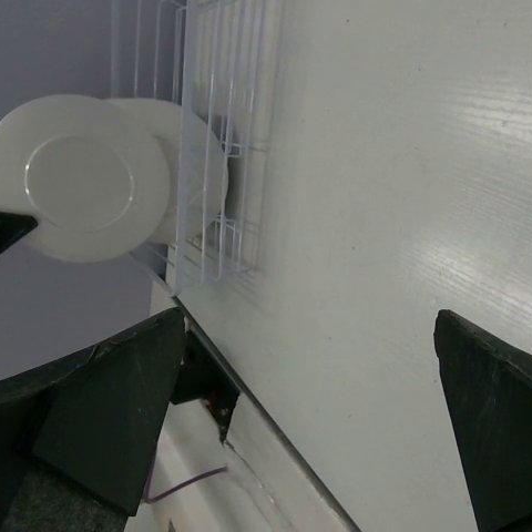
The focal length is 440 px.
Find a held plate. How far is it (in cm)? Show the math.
Position in the image: (77, 178)
Endpoints: (59, 258), (91, 97)
Apparent size = sqrt((91 - 59)^2 + (258 - 97)^2) = 164 px
Real size: about 19.6 cm
Distance from the camera = focal length * real size / apparent size = 440 * 19.6 / 164 = 52.6 cm
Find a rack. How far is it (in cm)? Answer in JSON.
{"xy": [227, 145], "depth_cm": 54.9}
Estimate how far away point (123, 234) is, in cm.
55.0
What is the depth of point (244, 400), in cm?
63.6
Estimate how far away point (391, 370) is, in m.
0.41
